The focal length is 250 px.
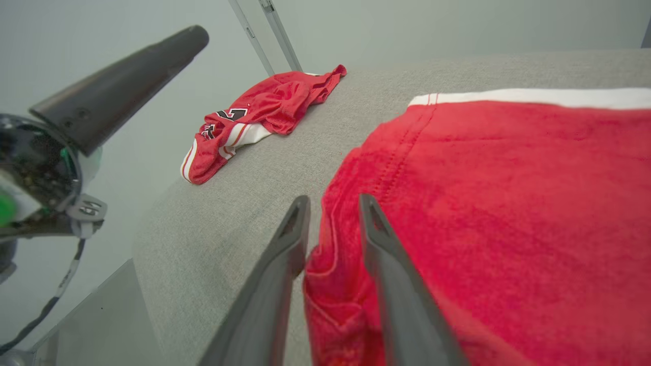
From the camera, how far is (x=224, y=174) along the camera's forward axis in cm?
34.8

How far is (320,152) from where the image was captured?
28.0 cm

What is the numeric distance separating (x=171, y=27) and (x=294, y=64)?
46.1cm

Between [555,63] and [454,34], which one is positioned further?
[454,34]

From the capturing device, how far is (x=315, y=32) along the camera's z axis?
0.860 metres

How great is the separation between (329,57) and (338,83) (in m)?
0.551

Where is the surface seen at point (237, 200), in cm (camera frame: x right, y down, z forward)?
(-10.0, 2.0, 29.0)

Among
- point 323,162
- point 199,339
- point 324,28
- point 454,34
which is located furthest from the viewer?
point 324,28

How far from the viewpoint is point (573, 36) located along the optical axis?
0.440 m

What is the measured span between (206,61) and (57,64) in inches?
14.95

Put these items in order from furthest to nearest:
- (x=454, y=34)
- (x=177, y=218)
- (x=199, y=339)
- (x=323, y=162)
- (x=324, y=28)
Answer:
(x=324, y=28) > (x=454, y=34) > (x=177, y=218) > (x=323, y=162) > (x=199, y=339)

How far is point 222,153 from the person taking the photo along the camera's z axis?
1.191 ft

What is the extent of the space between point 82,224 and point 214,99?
87.2cm

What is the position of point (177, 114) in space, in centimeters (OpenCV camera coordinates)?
(-48.3, -22.7, 81.7)

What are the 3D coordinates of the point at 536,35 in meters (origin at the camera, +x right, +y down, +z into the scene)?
(0.419, -0.293, 0.478)

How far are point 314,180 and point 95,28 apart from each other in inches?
32.10

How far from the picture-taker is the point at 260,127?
379 millimetres

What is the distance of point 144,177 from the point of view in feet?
2.667

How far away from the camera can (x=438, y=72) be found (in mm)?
318

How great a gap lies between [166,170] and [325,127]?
756 millimetres

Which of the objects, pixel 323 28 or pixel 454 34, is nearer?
pixel 454 34

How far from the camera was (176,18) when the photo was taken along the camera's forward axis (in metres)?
0.739

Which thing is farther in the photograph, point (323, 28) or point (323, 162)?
point (323, 28)
